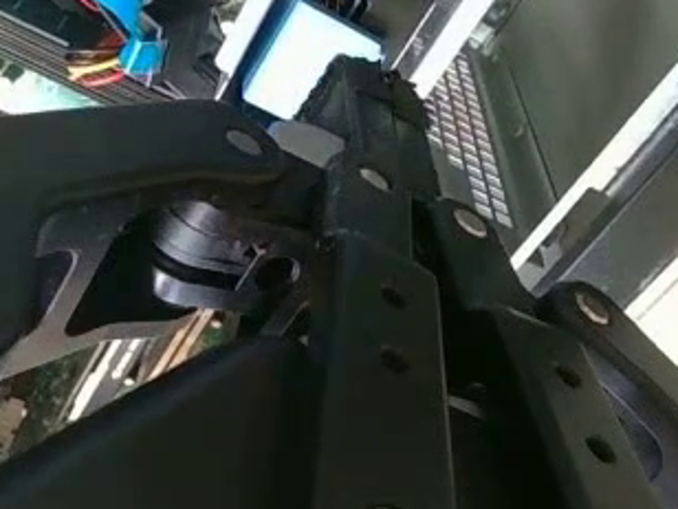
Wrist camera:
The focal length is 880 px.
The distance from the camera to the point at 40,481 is 6 cm.
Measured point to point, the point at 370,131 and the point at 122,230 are 5 cm apart.
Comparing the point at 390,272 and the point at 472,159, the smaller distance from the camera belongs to the point at 390,272.
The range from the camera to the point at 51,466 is 7 cm.
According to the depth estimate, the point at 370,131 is 14 cm from the camera.
